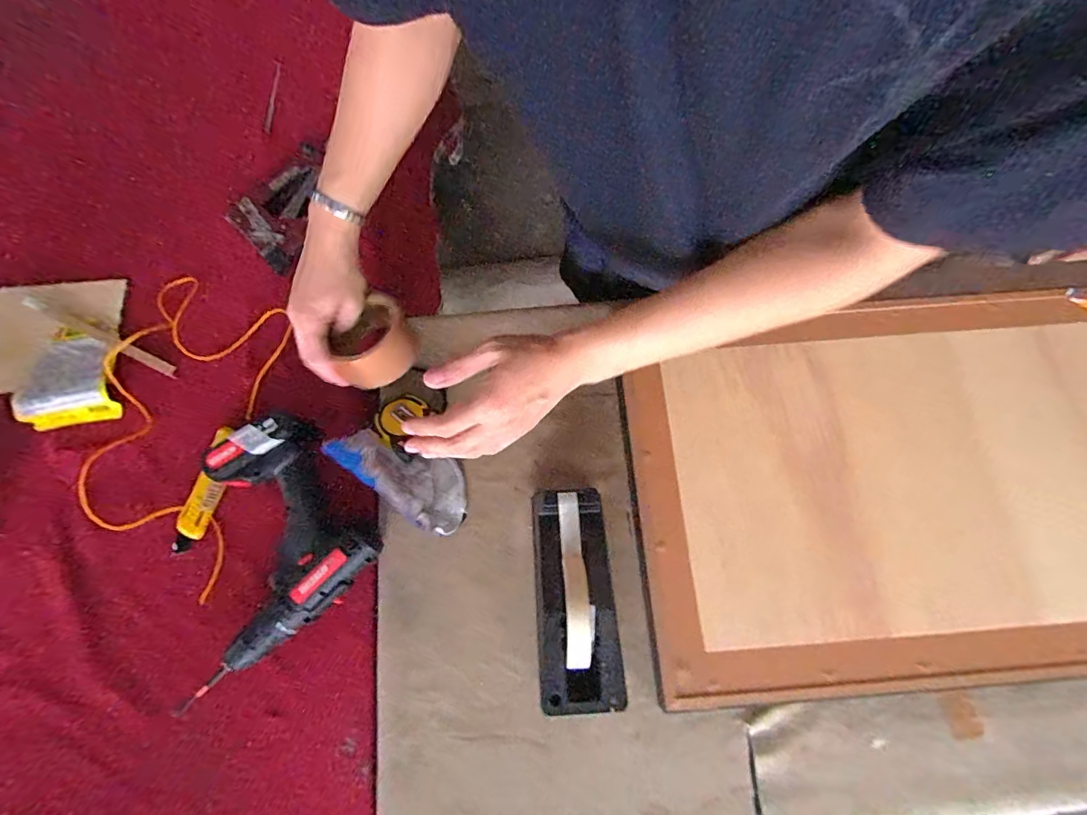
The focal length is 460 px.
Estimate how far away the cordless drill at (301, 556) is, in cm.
49.3
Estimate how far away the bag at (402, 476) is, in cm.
50.0
